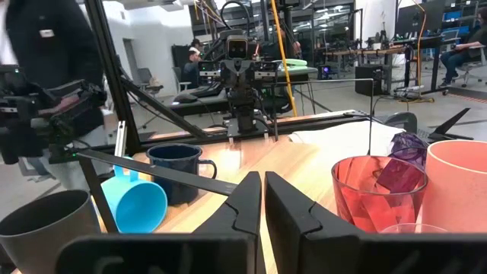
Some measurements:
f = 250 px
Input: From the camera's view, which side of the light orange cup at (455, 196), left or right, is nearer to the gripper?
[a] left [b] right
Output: a
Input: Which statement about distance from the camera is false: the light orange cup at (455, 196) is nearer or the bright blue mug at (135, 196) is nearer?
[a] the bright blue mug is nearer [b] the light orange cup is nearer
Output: a
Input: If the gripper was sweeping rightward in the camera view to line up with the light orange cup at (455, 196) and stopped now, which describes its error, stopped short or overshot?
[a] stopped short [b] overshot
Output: a
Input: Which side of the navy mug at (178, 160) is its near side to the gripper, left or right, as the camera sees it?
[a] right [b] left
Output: a
